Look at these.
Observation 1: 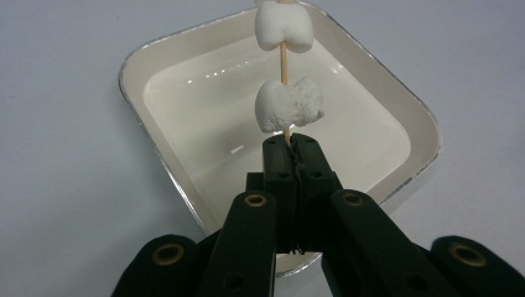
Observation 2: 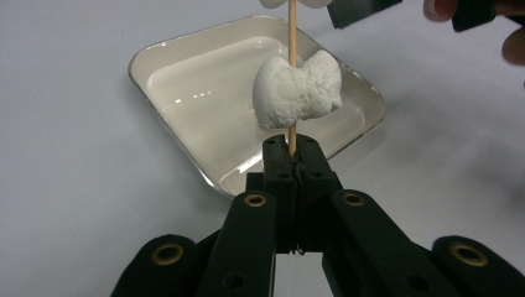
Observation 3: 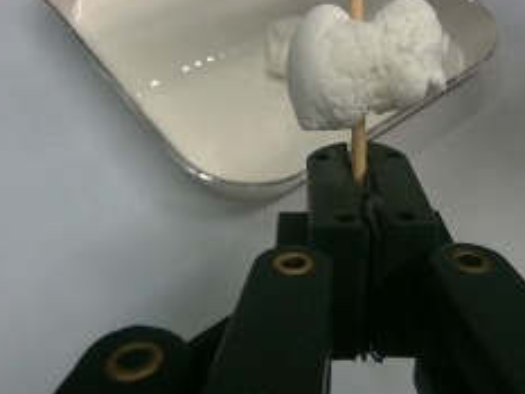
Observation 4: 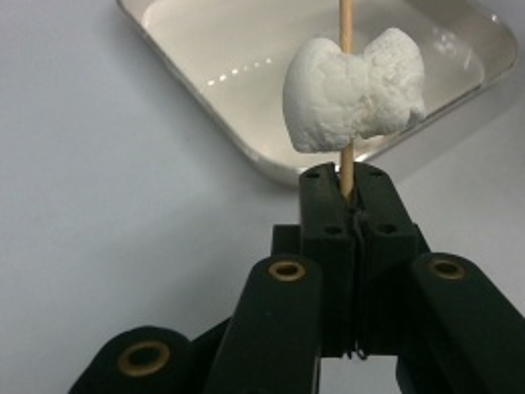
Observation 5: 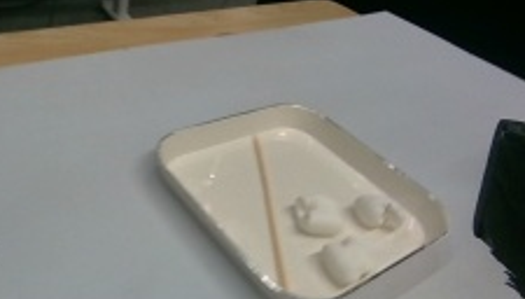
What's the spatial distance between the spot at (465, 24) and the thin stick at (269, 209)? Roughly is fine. 87cm.
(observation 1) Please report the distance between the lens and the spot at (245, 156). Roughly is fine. 15cm.
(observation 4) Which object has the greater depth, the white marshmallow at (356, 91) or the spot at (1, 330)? The spot at (1, 330).
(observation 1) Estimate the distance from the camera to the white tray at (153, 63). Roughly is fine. 16cm.
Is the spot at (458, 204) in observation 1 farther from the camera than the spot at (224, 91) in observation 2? No.
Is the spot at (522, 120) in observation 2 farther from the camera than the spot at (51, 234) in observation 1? Yes.
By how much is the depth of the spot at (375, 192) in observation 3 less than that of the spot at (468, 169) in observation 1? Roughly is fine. 9cm.
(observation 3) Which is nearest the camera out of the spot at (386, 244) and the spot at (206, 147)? The spot at (386, 244).
